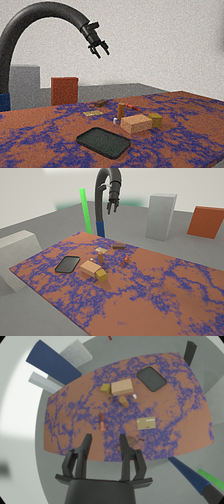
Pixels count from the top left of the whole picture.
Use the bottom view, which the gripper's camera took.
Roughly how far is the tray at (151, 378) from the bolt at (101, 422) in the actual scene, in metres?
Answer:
0.364
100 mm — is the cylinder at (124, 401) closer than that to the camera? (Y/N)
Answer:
N
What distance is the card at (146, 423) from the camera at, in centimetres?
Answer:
36.6
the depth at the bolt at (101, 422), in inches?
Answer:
17.0
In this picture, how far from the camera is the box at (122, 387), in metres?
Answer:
0.407
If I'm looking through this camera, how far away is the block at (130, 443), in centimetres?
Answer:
35.5
